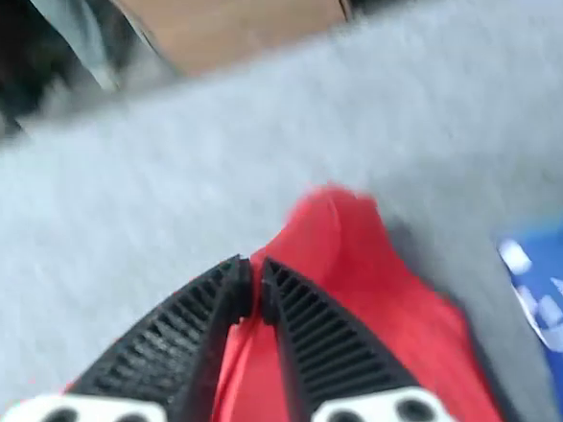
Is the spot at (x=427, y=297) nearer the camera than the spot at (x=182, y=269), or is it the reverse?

the spot at (x=427, y=297)

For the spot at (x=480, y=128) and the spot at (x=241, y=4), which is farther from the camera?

the spot at (x=241, y=4)

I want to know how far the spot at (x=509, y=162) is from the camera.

around 0.266m

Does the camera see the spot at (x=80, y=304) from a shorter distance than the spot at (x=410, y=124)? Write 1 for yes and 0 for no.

0

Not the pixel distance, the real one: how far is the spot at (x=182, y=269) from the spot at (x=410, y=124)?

around 0.199m

